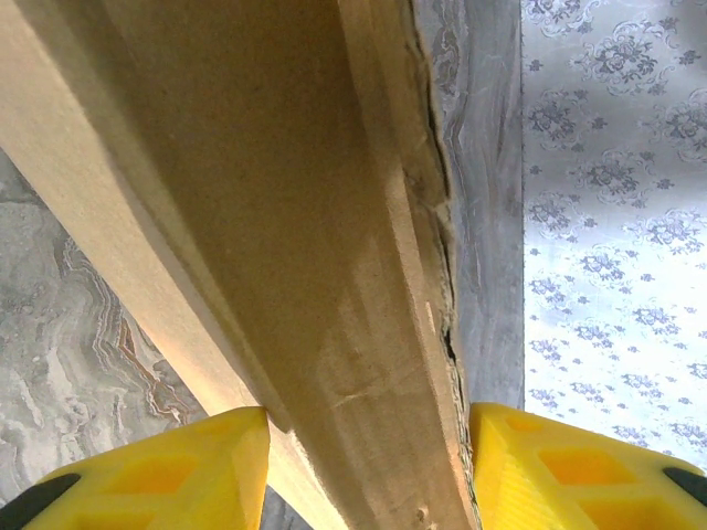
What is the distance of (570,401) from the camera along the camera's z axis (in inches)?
26.78

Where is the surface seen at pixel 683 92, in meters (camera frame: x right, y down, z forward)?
(0.282, -0.151, 0.372)

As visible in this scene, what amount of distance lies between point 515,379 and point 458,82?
49.2 cm

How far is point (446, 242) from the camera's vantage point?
3.20 inches

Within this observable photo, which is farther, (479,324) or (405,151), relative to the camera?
(479,324)

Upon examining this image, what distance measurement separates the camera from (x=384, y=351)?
86 mm

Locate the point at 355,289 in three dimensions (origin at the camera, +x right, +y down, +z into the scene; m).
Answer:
(-0.001, 0.004, 0.080)

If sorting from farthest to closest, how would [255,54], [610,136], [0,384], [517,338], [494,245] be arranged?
1. [517,338]
2. [494,245]
3. [610,136]
4. [0,384]
5. [255,54]

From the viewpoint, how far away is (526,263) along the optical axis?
23.23 inches

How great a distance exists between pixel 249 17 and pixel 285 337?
0.051 meters

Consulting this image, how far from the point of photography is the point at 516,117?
1.542 ft

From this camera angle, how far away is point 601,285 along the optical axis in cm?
53.1

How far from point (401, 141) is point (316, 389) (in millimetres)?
49

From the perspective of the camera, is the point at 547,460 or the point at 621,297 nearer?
the point at 547,460

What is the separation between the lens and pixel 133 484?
66 millimetres

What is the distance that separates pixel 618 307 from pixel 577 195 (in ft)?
0.512

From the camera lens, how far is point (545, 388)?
704mm
